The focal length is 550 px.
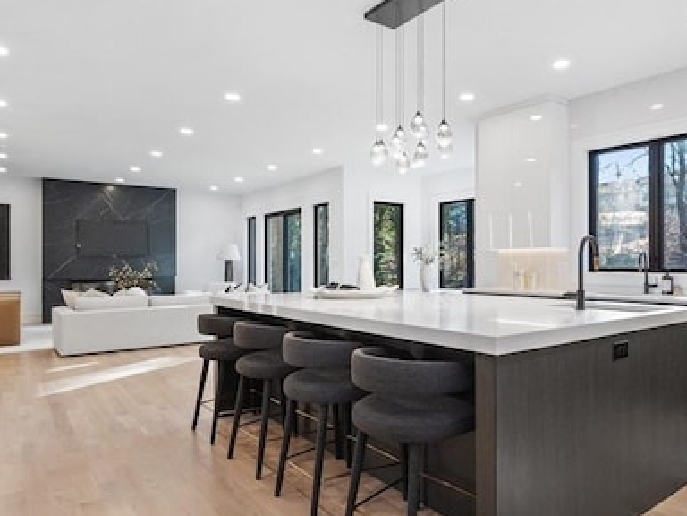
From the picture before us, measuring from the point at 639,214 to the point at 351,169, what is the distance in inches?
213

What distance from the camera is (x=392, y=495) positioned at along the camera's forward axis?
9.11ft

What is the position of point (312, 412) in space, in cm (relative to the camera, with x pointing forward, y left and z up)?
(373, 19, -104)

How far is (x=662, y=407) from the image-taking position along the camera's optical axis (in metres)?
2.47

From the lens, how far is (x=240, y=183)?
39.2 feet

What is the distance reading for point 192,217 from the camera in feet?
44.0

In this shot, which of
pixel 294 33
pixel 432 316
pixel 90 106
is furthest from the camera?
pixel 90 106

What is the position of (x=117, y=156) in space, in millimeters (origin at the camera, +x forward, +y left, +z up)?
(9340, 3503, 1606)

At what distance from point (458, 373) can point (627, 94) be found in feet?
13.5

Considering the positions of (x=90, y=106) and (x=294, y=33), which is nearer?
(x=294, y=33)

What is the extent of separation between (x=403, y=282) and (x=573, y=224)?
497 cm

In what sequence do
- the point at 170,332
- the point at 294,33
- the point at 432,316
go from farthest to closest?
the point at 170,332 → the point at 294,33 → the point at 432,316

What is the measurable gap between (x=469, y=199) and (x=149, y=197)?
7282mm

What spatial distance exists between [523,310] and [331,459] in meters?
1.49

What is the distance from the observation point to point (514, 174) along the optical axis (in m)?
5.60

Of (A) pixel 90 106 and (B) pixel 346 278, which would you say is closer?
(A) pixel 90 106

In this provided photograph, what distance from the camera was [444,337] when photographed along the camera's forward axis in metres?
1.99

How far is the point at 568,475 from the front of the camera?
204 cm

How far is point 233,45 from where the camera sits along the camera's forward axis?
446 cm

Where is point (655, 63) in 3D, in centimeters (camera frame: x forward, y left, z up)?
(426, -264, 164)

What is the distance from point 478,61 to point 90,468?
3.98 meters

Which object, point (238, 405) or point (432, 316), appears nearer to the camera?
point (432, 316)

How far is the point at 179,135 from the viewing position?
25.1 feet
